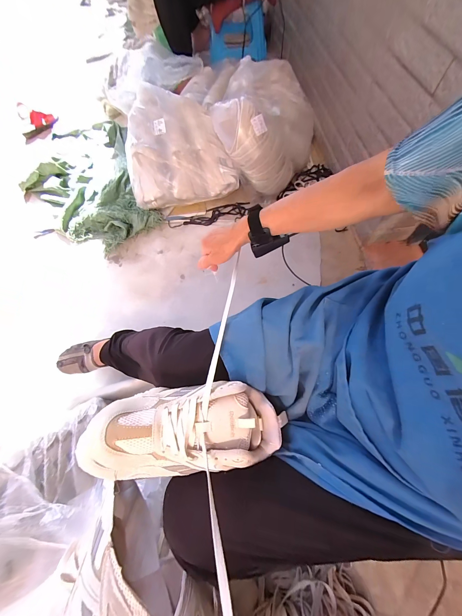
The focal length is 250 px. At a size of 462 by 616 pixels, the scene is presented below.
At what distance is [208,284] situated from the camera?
0.87 meters

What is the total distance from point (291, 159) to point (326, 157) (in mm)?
228

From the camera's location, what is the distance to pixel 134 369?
659mm

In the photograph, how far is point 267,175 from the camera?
0.91m

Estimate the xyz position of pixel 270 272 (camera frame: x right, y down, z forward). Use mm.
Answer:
(133, -119, 835)

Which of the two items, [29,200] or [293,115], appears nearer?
[293,115]

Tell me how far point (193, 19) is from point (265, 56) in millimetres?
509

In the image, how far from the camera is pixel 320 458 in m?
0.31

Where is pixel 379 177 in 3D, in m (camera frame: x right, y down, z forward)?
(0.178, -0.157, 0.300)

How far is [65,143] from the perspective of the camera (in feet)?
4.37

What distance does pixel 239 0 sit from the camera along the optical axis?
4.461 feet

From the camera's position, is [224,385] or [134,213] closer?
[224,385]

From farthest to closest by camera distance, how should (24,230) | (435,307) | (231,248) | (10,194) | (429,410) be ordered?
1. (10,194)
2. (24,230)
3. (231,248)
4. (429,410)
5. (435,307)

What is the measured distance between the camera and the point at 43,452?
1.669 ft

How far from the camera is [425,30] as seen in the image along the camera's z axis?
502 millimetres

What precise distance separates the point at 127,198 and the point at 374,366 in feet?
3.56

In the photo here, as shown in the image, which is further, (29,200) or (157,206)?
(29,200)

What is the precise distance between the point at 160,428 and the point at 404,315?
0.30 metres

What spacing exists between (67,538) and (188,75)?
1.61 m

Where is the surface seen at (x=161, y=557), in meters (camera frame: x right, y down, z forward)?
(-0.113, 0.404, 0.406)

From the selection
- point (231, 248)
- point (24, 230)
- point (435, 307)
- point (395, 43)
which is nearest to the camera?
point (435, 307)

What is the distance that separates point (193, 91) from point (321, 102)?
1.855 ft

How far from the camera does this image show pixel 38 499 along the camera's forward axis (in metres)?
0.43
